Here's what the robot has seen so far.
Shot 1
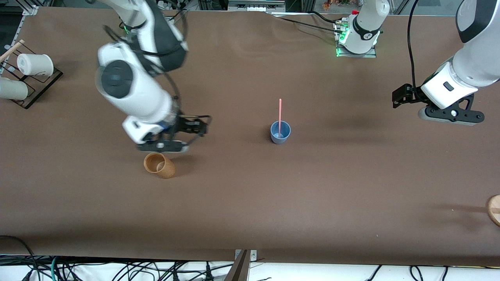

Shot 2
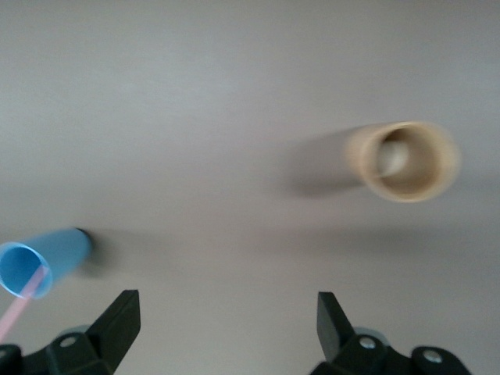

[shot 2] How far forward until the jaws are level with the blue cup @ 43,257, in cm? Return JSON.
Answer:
{"result_cm": 22.9}
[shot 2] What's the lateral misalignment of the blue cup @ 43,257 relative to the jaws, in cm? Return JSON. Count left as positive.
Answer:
{"left_cm": 26.1}
